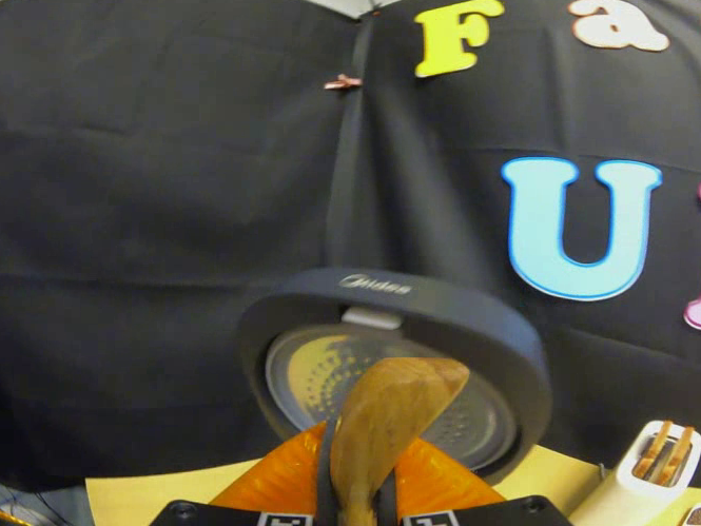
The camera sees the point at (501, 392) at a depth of 16cm.
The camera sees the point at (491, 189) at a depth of 70cm.
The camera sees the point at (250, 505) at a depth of 7cm.
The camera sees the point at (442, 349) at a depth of 16cm.
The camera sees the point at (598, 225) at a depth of 54cm.
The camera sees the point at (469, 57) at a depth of 67cm.
